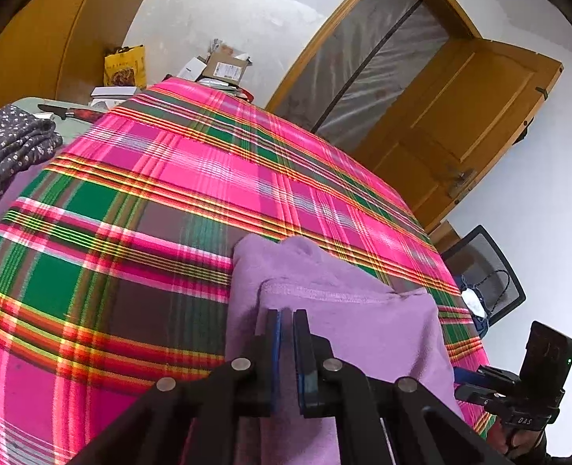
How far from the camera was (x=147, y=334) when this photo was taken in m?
0.11

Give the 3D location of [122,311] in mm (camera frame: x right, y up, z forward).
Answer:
(-93, -42, 109)

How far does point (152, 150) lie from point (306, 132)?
1.470 feet

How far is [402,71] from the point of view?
1.37 meters

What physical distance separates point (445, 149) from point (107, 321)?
1400mm

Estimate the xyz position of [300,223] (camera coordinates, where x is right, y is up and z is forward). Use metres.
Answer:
(0.016, 0.010, 0.270)

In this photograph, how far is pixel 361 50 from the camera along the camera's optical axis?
126.1cm

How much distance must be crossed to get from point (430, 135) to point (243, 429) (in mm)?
1513

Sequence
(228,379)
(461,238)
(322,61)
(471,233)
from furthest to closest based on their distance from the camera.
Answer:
(322,61), (461,238), (471,233), (228,379)

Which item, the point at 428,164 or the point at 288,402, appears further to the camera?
the point at 428,164

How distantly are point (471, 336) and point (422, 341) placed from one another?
357mm

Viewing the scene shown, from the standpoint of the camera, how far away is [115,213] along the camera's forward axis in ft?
0.48

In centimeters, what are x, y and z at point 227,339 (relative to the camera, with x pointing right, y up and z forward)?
(-3.5, -6.2, 12.8)

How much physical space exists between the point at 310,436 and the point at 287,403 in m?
0.02

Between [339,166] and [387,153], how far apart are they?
44.87 inches

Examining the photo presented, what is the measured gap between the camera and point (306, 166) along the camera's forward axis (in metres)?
0.41

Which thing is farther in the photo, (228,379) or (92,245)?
(92,245)

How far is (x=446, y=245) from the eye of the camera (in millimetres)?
1096

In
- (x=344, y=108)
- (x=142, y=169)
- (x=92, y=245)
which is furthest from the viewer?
(x=344, y=108)

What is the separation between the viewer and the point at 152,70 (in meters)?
0.95

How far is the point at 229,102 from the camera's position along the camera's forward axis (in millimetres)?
460

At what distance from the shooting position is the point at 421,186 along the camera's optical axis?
1.11m

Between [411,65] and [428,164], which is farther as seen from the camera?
[411,65]
